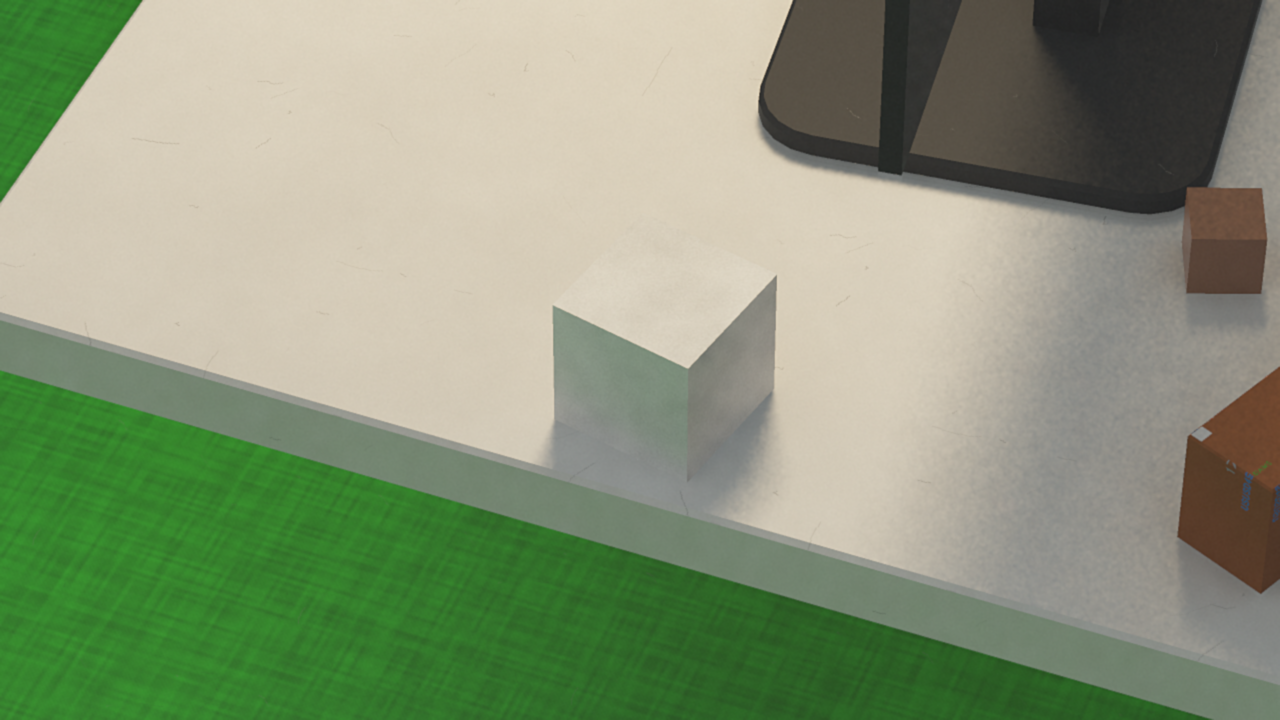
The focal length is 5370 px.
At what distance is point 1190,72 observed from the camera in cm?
198.8

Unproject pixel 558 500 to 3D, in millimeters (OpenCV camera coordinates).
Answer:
(-28, 49, 1863)

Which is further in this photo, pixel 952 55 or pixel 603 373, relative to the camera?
pixel 952 55

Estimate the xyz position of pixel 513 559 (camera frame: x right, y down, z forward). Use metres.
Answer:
(-0.072, 0.114, 3.054)

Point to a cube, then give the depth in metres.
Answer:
(1224, 240), 1.900 metres

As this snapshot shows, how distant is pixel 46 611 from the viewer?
3.03m

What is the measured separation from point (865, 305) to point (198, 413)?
0.788 feet

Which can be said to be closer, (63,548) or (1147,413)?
(1147,413)

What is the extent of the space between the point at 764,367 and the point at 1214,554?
0.17 metres

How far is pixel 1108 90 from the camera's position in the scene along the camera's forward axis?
1980 mm

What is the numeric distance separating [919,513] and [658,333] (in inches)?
4.33

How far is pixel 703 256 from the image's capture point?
1.85 metres

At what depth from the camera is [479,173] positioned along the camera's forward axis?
1.96 metres

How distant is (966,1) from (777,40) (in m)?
0.07

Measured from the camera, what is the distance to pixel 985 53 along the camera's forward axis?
1995mm

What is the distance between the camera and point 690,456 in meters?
1.84

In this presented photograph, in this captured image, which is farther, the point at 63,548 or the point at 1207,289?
the point at 63,548

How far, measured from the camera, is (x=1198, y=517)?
1.82 meters
